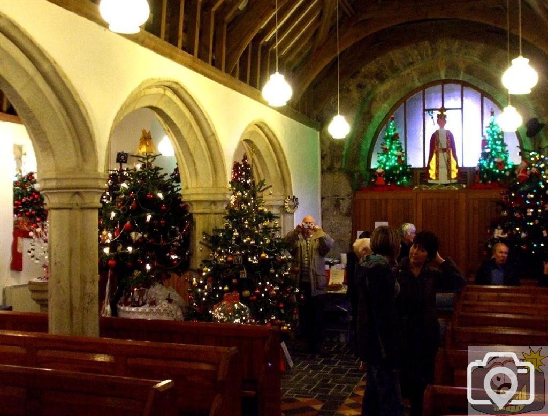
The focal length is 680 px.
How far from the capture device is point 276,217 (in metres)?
7.82

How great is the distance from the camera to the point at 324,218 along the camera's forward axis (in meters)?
12.5

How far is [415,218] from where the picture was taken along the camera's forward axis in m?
12.1

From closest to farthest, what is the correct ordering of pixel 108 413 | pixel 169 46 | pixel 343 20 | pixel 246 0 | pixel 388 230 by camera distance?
1. pixel 108 413
2. pixel 388 230
3. pixel 169 46
4. pixel 246 0
5. pixel 343 20

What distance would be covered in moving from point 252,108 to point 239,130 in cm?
65

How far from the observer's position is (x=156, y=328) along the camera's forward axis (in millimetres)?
5426

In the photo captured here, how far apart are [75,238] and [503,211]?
22.3 feet

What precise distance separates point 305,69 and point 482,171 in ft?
11.7

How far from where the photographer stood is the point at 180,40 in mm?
6984

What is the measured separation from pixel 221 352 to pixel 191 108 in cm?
380

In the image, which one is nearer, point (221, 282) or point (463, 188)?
point (221, 282)

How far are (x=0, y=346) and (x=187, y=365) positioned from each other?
4.81 ft

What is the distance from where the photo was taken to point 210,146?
7.64 m

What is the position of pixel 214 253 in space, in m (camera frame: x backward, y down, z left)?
(-7.14, 0.48, 0.63)

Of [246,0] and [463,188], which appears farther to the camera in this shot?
[463,188]

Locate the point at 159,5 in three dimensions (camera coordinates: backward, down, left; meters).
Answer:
(-6.75, -2.02, 1.15)

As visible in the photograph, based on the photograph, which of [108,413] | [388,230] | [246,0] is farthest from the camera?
[246,0]

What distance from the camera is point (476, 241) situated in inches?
463

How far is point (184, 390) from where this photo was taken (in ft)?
13.6

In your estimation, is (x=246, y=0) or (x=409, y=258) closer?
(x=409, y=258)

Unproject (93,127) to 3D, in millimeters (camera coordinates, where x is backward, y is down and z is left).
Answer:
(-5480, -651, 1460)

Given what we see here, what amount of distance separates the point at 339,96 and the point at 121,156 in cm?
444

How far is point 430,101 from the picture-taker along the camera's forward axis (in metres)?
12.4
